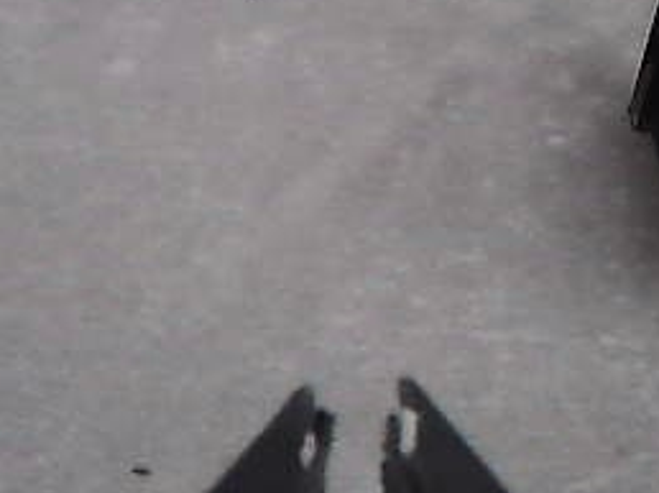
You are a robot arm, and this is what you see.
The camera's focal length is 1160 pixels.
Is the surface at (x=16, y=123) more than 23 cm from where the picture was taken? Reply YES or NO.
YES
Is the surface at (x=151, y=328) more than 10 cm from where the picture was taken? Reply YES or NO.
YES
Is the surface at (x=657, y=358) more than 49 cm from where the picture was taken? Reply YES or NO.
NO
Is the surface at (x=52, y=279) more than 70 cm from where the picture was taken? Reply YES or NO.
NO
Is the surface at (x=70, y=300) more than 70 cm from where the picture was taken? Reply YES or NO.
NO
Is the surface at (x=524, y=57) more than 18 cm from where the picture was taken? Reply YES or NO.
YES
